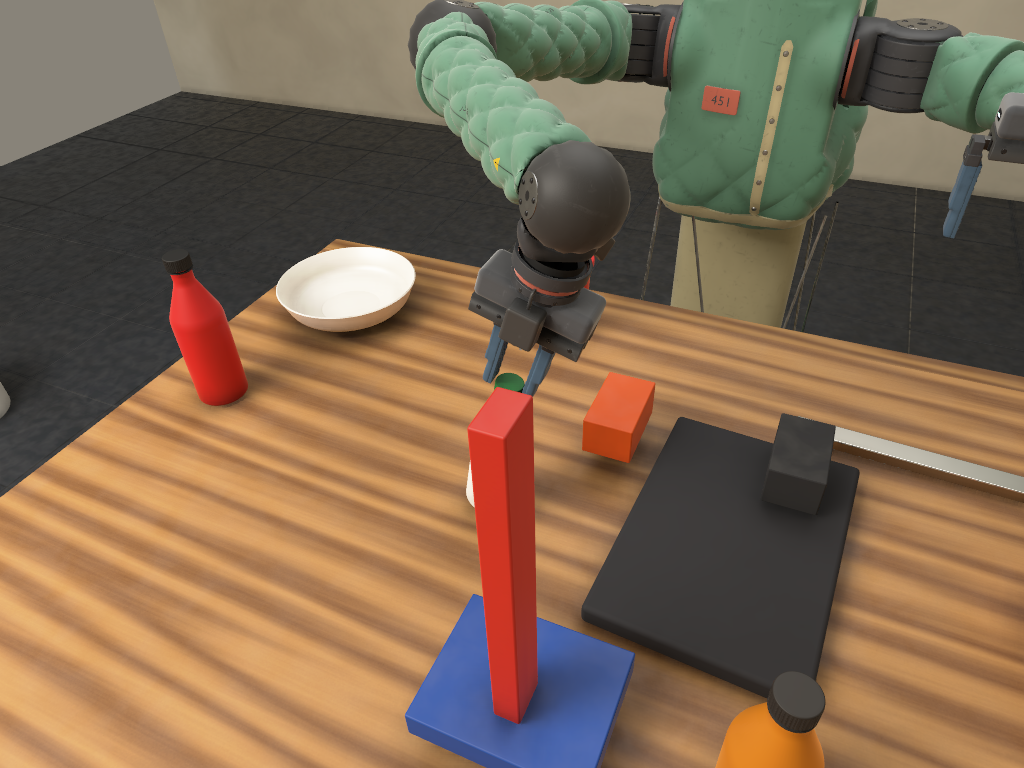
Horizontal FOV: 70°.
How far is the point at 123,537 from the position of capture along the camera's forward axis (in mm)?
839

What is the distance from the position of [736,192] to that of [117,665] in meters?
1.211

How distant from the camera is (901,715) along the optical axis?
0.652 metres

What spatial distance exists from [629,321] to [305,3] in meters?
4.092

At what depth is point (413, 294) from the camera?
1.231 meters

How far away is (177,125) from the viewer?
4580 millimetres

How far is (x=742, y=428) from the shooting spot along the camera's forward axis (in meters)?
0.950

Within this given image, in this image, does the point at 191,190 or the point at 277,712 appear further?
the point at 191,190

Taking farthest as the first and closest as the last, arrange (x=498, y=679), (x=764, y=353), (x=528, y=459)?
1. (x=764, y=353)
2. (x=498, y=679)
3. (x=528, y=459)

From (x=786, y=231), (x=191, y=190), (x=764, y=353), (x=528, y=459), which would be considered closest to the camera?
(x=528, y=459)

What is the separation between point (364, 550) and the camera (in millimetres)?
814

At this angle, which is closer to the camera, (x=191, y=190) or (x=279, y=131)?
(x=191, y=190)

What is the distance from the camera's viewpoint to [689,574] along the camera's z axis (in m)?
0.746

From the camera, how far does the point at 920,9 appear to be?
10.296 feet

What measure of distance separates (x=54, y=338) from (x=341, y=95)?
2552 millimetres

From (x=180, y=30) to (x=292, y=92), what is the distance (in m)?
0.883

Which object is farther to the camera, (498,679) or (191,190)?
(191,190)

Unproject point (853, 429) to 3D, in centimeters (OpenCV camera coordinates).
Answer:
(44.0, 5.9, 94.2)

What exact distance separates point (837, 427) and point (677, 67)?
2.395 ft

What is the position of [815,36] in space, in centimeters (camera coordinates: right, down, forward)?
(50.0, -57.3, 120.4)

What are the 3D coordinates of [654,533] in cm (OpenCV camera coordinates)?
(15.4, 16.1, 78.9)

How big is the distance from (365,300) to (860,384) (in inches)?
30.06

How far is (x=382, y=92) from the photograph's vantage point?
175.96 inches
